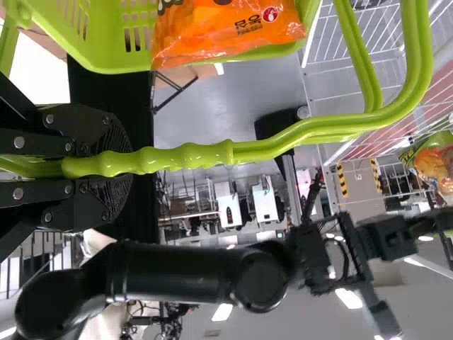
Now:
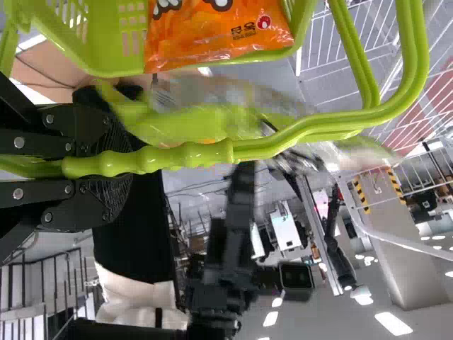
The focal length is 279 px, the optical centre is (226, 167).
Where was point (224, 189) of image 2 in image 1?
hidden
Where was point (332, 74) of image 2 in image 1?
[336, 70]
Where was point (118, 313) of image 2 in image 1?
hidden
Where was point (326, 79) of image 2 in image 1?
[330, 75]
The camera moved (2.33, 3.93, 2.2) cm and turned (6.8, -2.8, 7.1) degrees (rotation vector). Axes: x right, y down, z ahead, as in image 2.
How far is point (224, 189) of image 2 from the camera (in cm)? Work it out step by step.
In image 1: hidden, so can't triangulate
Estimated depth ≈ 399.6 cm
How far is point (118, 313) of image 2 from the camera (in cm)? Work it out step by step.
In image 1: hidden, so can't triangulate
Estimated depth ≈ 119.3 cm
